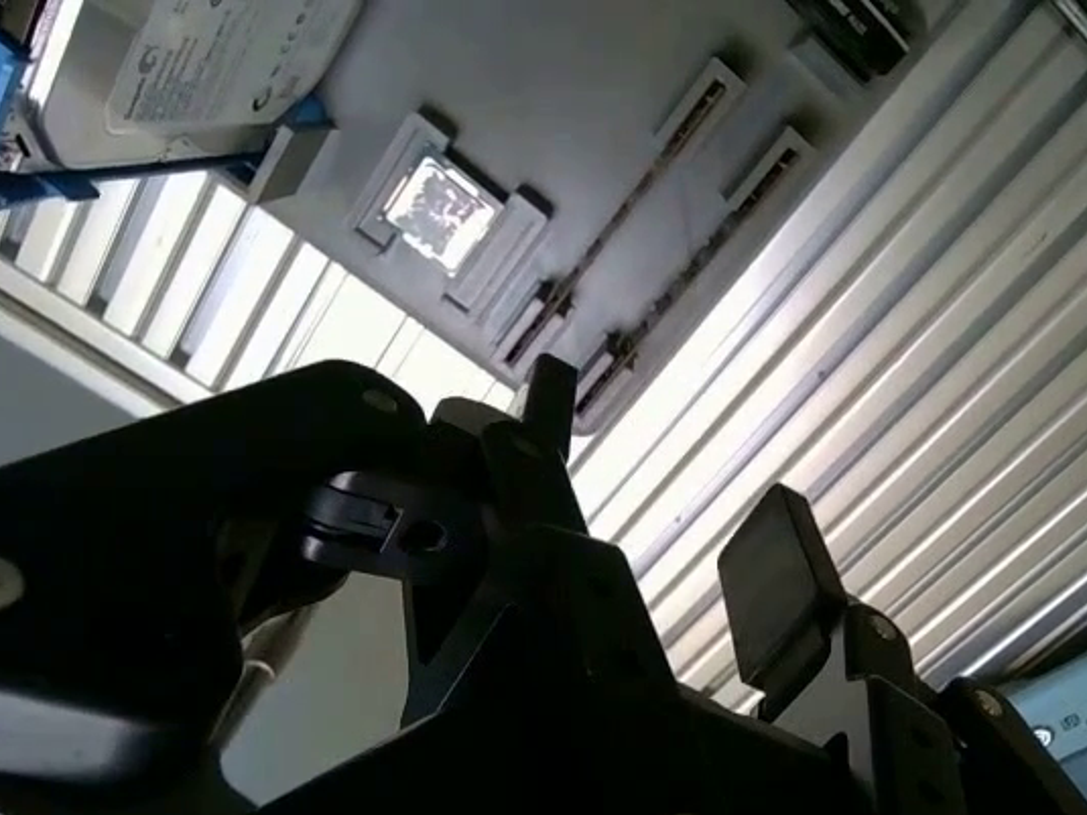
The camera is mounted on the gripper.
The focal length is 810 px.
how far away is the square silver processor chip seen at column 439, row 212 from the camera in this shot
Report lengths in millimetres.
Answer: Measured from the camera, the square silver processor chip seen at column 439, row 212 is 317 millimeters away.
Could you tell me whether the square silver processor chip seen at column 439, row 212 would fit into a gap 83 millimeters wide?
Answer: yes
